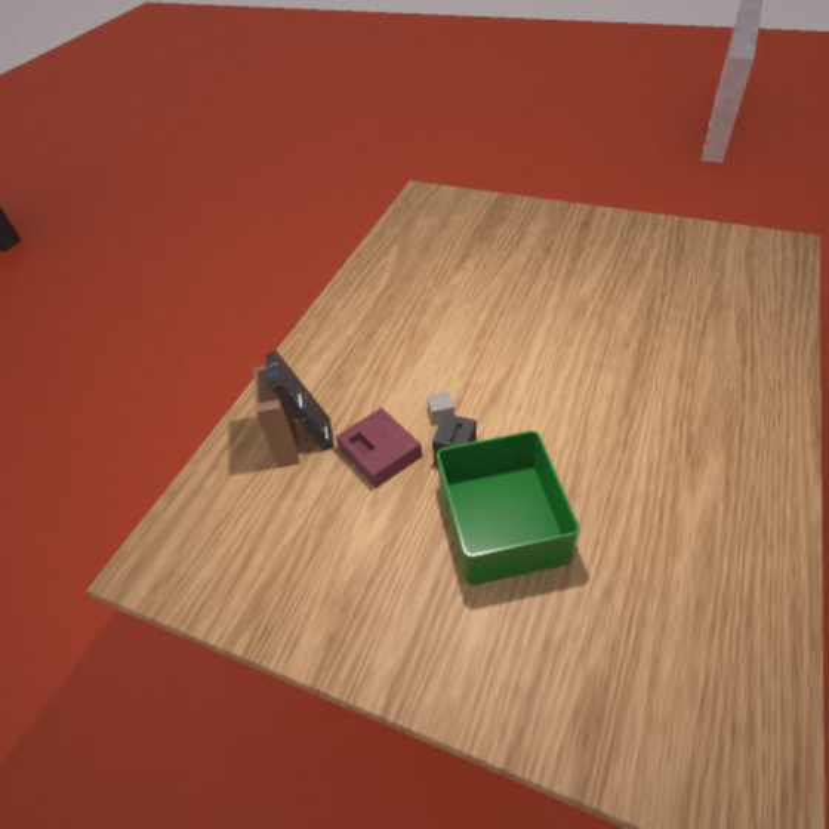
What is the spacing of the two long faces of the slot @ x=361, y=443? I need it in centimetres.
~2.5cm
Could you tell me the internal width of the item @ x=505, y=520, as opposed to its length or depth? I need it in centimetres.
~16.2cm
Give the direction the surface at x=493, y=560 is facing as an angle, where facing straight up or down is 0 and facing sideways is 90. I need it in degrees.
~90 deg
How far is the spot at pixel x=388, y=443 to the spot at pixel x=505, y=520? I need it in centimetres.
~23.9cm
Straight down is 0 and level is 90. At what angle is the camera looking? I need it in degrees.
~42 deg
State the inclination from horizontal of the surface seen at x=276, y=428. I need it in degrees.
~90 deg
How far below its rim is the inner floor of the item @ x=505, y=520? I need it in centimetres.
~8.5cm
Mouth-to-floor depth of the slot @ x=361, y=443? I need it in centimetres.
~1.8cm
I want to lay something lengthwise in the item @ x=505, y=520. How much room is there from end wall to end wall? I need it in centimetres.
~19.0cm
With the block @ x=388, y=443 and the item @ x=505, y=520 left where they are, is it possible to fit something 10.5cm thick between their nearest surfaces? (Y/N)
N
